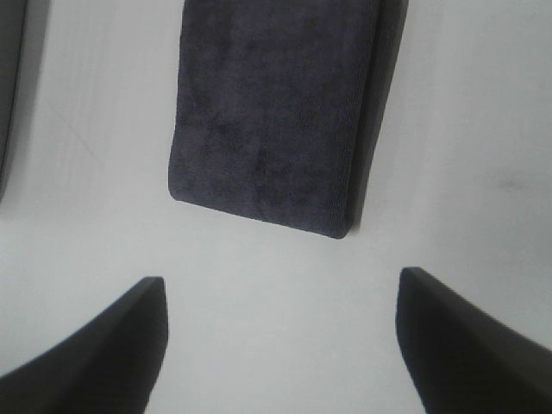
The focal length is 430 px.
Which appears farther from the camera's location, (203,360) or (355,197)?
(203,360)

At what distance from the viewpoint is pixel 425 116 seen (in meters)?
0.259

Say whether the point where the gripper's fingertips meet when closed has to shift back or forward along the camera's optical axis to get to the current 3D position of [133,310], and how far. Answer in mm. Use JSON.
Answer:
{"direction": "back", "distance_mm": 24}

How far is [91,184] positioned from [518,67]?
0.347 meters

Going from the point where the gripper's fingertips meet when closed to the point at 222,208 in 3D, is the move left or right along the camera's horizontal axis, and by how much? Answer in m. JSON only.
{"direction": "left", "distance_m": 0.039}

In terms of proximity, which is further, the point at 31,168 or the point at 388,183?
the point at 31,168

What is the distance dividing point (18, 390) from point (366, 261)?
22.6cm

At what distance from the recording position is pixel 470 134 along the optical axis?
24.7 cm

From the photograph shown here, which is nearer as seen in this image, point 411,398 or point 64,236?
point 411,398

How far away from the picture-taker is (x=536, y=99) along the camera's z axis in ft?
0.764

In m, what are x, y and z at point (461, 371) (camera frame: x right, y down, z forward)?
(0.036, 0.035, 0.086)

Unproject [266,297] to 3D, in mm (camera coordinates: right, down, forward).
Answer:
(-7, 74, 304)

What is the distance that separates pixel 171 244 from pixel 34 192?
190mm

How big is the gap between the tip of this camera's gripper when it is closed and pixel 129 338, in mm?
42

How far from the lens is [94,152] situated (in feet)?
1.308

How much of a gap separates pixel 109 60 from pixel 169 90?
0.264 feet

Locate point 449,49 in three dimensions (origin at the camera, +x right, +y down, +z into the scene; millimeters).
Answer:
(101, -83, 255)

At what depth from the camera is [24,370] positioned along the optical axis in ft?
0.246

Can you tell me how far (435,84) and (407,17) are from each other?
1.82 inches

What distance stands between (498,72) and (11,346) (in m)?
0.507

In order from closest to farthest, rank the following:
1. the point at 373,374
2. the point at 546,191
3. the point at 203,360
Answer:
the point at 546,191 < the point at 373,374 < the point at 203,360

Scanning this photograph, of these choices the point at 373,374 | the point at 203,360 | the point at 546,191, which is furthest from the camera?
the point at 203,360

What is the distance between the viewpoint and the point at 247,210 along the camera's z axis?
298mm

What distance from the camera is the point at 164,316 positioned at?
11.8cm

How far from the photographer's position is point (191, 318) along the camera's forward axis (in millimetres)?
336

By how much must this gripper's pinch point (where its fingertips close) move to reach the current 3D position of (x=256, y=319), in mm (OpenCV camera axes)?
(-14, 59, 187)

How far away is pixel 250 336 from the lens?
1.015 ft
